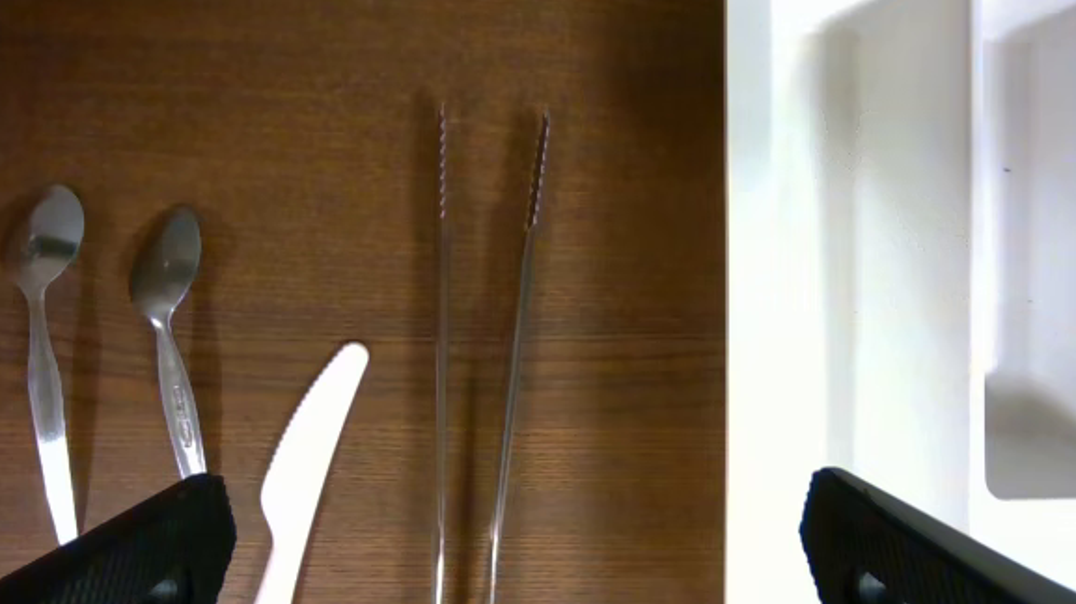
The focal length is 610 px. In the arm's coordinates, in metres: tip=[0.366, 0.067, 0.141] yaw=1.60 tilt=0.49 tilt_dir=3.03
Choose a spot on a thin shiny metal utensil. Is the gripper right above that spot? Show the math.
Thin shiny metal utensil: at (543, 142)
Spot straight below the gripper: (491, 385)
Error right in the picture ≈ 0.020 m
Error up in the picture ≈ 0.098 m
Picture right, in the arm's axes = (cos(yaw), sin(yaw)) = (cos(1.60), sin(1.60)) = (-0.029, 1.000)
Picture up, in the arm's axes = (-sin(yaw), cos(yaw)) = (-1.000, -0.029)
Move = error right × picture right + error up × picture up = 0.020 × (-0.029, 1.000) + 0.098 × (-1.000, -0.029) = (-0.099, 0.017) m
Target = tip + move = (0.366, 0.067) + (-0.099, 0.017) = (0.267, 0.084) m
Distance to move = √((-0.099)² + 0.017²) = 0.100 m
Lined up (within 0.02 m)? 0.100 ≥ 0.02, so no
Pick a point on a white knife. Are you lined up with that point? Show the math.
White knife: at (299, 468)
Spot straight below the gripper: (491, 385)
Error right in the picture ≈ -0.075 m
Error up in the picture ≈ -0.033 m
Picture right, in the arm's axes = (cos(yaw), sin(yaw)) = (cos(1.60), sin(1.60)) = (-0.029, 1.000)
Picture up, in the arm's axes = (-sin(yaw), cos(yaw)) = (-1.000, -0.029)
Move = error right × picture right + error up × picture up = -0.075 × (-0.029, 1.000) + (-0.033) × (-1.000, -0.029) = (0.035, -0.074) m
Target = tip + move = (0.366, 0.067) + (0.035, -0.074) = (0.401, -0.007) m
Distance to move = √(0.035² + (-0.074)²) = 0.082 m
Lined up (within 0.02 m)? 0.082 ≥ 0.02, so no
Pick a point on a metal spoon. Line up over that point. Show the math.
Metal spoon: at (161, 273)
Spot straight below the gripper: (491, 385)
Error right in the picture ≈ -0.129 m
Error up in the picture ≈ 0.044 m
Picture right, in the arm's axes = (cos(yaw), sin(yaw)) = (cos(1.60), sin(1.60)) = (-0.029, 1.000)
Picture up, in the arm's axes = (-sin(yaw), cos(yaw)) = (-1.000, -0.029)
Move = error right × picture right + error up × picture up = -0.129 × (-0.029, 1.000) + 0.044 × (-1.000, -0.029) = (-0.040, -0.130) m
Target = tip + move = (0.366, 0.067) + (-0.040, -0.130) = (0.326, -0.063) m
Distance to move = √((-0.040)² + (-0.130)²) = 0.136 m
Lined up before moving (within 0.02 m)? 0.136 ≥ 0.02, so no
